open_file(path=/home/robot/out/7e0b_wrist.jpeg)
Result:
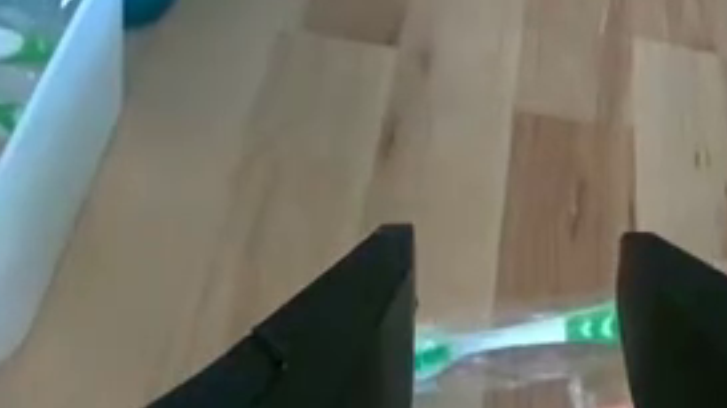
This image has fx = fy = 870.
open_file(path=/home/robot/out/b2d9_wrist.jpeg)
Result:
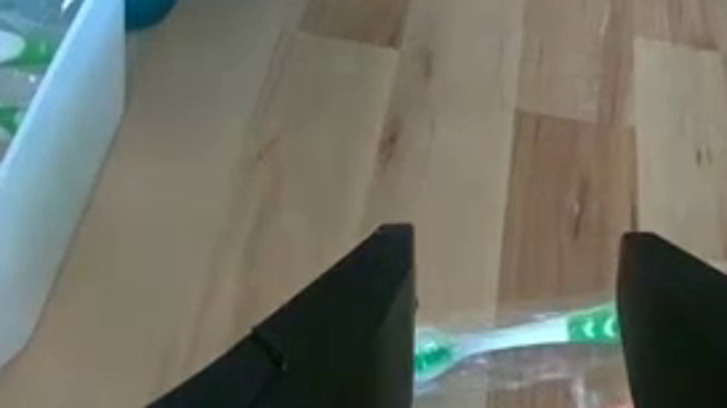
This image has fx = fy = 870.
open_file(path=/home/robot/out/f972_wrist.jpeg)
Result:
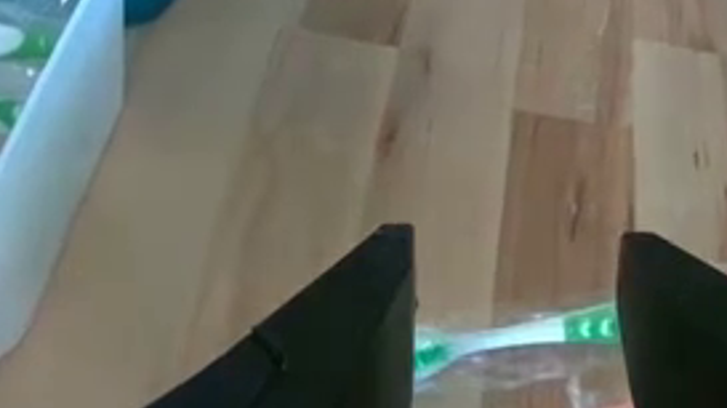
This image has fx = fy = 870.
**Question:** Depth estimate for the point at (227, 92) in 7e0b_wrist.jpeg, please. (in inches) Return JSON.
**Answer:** {"result_in": 12}

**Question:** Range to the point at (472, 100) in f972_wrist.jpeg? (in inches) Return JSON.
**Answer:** {"result_in": 12}

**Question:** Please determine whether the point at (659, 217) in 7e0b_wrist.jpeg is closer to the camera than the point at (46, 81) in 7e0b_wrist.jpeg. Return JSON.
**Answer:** {"result": false}

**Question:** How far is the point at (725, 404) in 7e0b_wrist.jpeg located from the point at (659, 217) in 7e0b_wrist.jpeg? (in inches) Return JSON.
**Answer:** {"result_in": 9}

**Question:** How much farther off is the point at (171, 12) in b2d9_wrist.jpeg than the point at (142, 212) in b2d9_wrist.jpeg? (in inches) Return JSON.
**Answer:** {"result_in": 2}

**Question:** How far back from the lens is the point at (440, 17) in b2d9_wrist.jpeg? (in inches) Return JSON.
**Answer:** {"result_in": 13}

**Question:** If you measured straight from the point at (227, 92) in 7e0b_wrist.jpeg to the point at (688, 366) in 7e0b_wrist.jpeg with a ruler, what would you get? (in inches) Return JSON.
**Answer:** {"result_in": 10}

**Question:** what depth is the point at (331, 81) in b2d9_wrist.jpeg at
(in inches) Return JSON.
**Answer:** {"result_in": 12}

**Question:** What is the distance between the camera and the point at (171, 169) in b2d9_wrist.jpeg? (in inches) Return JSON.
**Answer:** {"result_in": 11}

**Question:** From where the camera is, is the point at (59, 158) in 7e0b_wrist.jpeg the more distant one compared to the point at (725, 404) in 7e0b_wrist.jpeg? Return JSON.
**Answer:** {"result": true}

